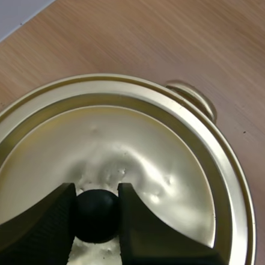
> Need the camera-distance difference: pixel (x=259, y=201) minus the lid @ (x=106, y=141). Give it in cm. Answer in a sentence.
The depth gap between the lid @ (x=106, y=141) and the farther pixel (x=259, y=201) is 8.3 cm.
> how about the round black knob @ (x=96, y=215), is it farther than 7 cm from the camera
Yes
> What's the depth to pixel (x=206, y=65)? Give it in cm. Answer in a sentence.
The z-distance from the camera to pixel (x=206, y=65) is 27.2 cm.
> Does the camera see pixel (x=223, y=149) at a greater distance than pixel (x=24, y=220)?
Yes
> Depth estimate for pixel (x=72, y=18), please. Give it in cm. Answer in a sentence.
Along the camera's viewing axis, pixel (x=72, y=18) is 27.5 cm out.
